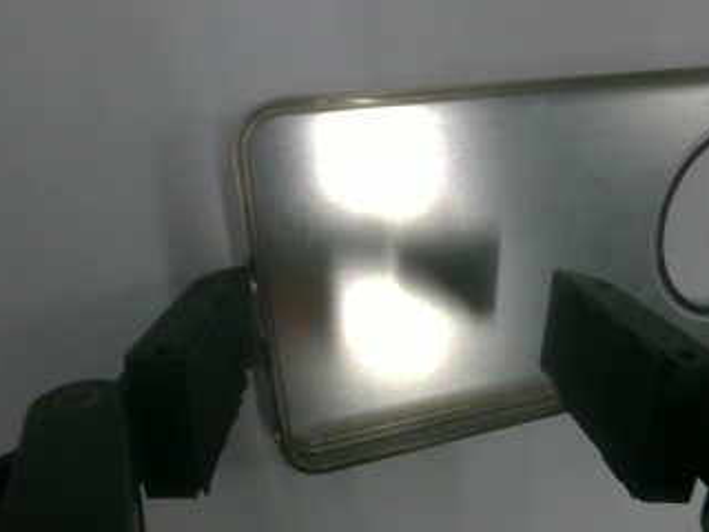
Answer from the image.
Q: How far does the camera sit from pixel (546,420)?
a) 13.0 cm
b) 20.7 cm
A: a
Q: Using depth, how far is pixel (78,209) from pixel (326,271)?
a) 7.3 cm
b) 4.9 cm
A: b
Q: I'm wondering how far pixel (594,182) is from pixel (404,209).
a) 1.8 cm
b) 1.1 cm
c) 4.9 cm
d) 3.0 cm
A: c
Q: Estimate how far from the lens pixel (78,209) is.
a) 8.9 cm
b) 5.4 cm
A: a
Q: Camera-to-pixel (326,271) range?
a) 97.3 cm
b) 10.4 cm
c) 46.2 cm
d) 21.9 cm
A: b
